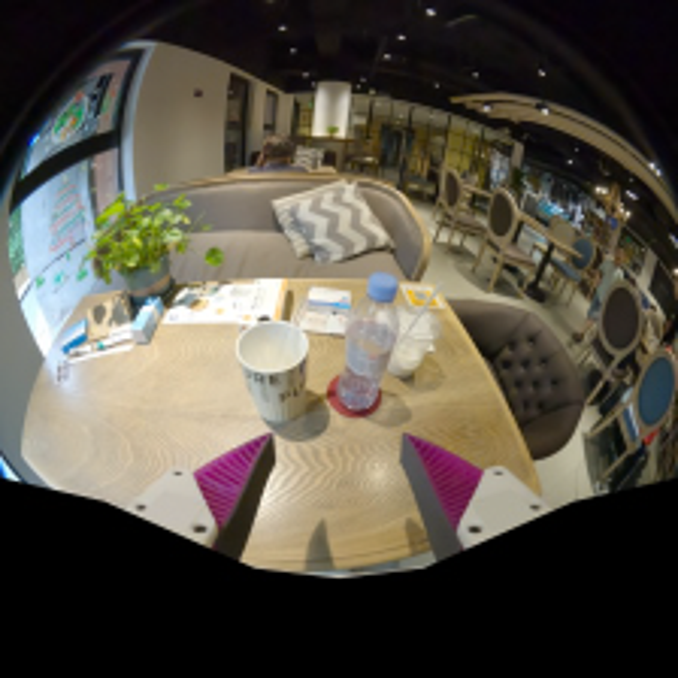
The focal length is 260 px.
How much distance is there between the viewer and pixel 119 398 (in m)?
0.35

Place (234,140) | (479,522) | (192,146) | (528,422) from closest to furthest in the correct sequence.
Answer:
(479,522) → (528,422) → (192,146) → (234,140)

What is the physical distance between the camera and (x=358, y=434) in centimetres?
37.7

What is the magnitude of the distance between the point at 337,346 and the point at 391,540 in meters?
0.36

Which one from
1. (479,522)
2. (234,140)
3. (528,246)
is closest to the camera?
(479,522)

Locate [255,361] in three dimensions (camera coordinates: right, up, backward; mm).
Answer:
(-116, -33, -347)

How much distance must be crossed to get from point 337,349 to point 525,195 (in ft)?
23.20

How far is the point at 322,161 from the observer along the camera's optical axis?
337.1 centimetres

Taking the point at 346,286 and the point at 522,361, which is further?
the point at 522,361

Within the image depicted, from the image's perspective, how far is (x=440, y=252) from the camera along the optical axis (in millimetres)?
2798

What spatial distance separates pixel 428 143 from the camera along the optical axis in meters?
4.67

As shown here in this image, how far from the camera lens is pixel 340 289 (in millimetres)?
658

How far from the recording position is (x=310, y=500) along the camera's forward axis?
29.5 centimetres

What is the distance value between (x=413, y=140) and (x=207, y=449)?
6.67 m

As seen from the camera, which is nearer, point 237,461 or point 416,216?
point 237,461

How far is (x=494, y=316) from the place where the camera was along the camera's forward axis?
84.0 cm

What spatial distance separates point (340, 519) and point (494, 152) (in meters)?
7.62

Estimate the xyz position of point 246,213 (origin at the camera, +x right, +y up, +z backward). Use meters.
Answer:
(-0.537, 0.709, -1.325)

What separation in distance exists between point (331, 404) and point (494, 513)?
1.172 ft

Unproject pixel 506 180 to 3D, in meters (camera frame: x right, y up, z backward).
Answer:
(4.297, 4.069, -4.831)

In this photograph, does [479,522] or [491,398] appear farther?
[491,398]

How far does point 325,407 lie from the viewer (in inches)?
16.00

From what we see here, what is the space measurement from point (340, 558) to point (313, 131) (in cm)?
540.2
